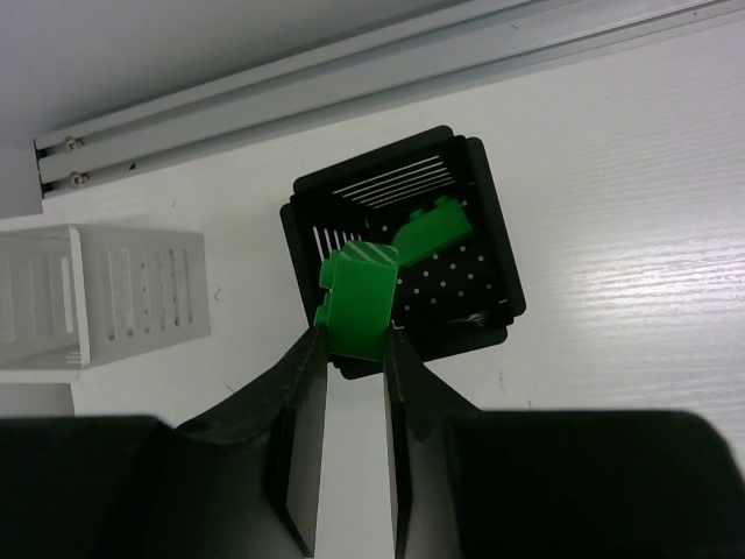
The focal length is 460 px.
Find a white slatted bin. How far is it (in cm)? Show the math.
Pixel: (94, 296)
Endpoints: (104, 226), (104, 361)
Size in the image = 361 − 226 = 135 px
Real size ≈ 7.1 cm
Distance from the camera = focal length × real size ÷ size in the image = 460 × 7.1 ÷ 135 = 24.2 cm
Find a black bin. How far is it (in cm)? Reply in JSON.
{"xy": [459, 297], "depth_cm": 27.4}
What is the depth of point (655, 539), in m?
0.028
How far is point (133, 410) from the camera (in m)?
0.353
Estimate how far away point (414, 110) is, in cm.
28.3
